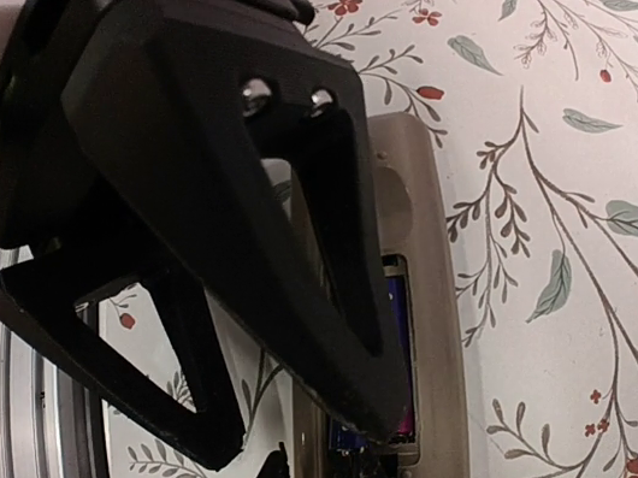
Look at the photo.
[INFO] the spot at (x=160, y=16) vs the spot at (x=206, y=397) nearer camera: The spot at (x=160, y=16).
[INFO] the spot at (x=47, y=385) camera range: 5.9 inches.
[INFO] the spot at (x=462, y=396) depth: 3.9 inches.
[INFO] the spot at (x=535, y=160) depth value: 5.4 inches.
[INFO] the spot at (x=267, y=414) depth: 4.9 inches.
[INFO] the spot at (x=627, y=347) range from camera: 4.1 inches.
[INFO] Euclidean the spot at (x=47, y=385)–the spot at (x=627, y=347): 9.0 inches.
